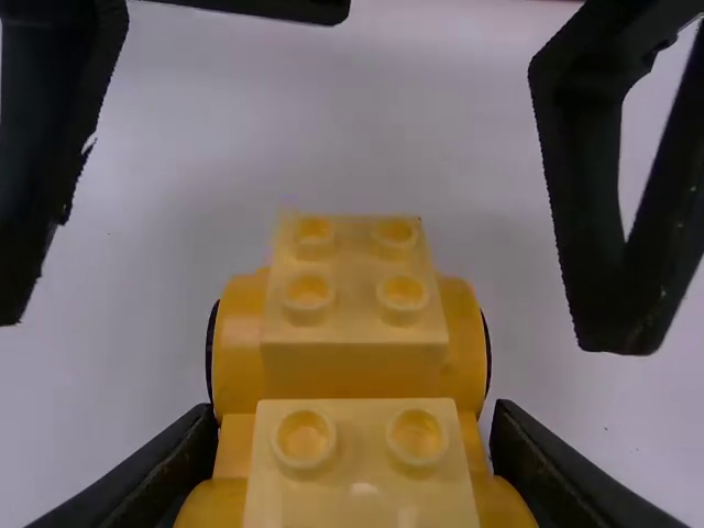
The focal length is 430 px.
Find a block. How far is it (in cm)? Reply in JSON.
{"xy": [338, 462], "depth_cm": 6.4}
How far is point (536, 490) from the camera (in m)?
0.072
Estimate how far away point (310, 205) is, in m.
0.166
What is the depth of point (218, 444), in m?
0.084
